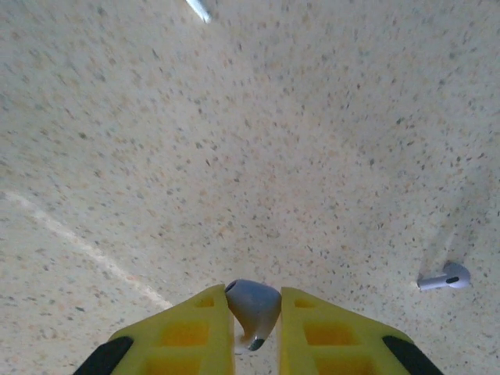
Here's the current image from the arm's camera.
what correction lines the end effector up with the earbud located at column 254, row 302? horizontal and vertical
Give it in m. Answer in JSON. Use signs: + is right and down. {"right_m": 0.000, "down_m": -0.007}
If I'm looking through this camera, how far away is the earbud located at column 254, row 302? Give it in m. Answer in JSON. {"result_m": 0.085}
